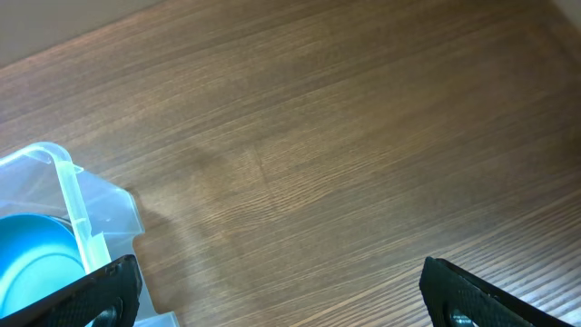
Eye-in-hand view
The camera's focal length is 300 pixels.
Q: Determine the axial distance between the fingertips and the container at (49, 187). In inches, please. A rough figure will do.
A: 8in
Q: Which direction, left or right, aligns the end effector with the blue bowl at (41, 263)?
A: left
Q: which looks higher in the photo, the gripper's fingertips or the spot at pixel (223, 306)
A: the gripper's fingertips
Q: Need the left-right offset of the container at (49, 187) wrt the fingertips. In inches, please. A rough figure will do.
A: left by 10in
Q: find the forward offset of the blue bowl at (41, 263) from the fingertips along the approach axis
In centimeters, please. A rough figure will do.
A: 19cm
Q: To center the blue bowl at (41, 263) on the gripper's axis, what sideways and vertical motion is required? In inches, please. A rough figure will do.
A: left by 11in and down by 7in
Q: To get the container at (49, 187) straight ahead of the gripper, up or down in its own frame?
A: down
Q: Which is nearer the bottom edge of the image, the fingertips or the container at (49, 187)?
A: the fingertips
